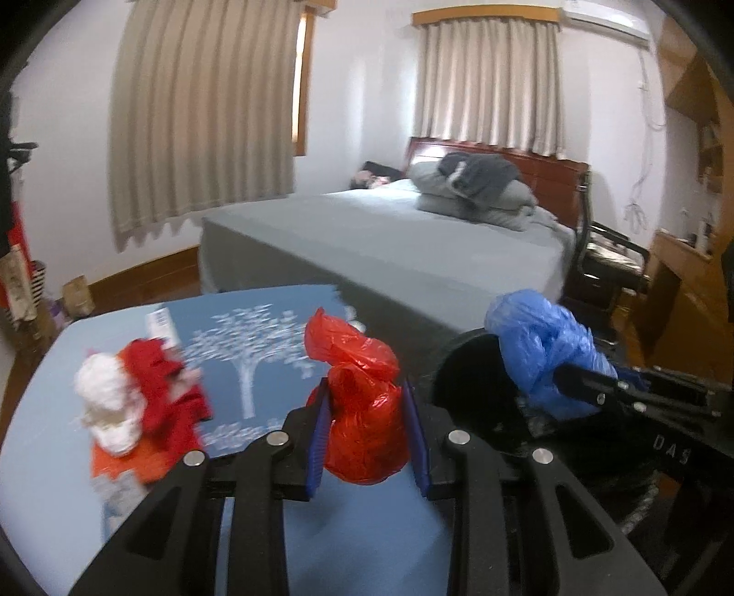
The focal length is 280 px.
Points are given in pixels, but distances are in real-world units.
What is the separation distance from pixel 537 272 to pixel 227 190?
2.055 m

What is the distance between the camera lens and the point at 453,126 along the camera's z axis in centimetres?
208.8

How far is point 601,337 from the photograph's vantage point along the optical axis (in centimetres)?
122.8

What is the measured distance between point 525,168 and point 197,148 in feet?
8.285

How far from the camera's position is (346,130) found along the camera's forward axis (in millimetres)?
2449

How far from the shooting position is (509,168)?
126.9cm

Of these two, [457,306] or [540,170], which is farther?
[540,170]

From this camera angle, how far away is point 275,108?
68.15 inches

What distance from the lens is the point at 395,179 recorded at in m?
2.624

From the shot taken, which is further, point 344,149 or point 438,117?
point 344,149

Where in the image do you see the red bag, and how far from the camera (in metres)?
(362,412), 0.106 metres

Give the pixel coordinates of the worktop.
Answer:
(46,481)

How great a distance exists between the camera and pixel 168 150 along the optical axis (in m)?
1.308

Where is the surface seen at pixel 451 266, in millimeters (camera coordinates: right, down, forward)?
(230, -129, 735)

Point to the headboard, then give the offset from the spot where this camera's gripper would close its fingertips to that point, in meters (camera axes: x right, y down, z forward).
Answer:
[545,179], offset (1.430, -1.110, 1.601)

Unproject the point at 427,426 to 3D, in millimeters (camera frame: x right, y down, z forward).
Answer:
(19, 36, 83)

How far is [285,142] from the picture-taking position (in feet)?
6.397

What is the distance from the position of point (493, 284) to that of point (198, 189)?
1990 mm

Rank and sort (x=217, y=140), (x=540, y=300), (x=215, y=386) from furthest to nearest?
1. (x=217, y=140)
2. (x=215, y=386)
3. (x=540, y=300)

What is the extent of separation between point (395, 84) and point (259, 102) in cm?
159.7
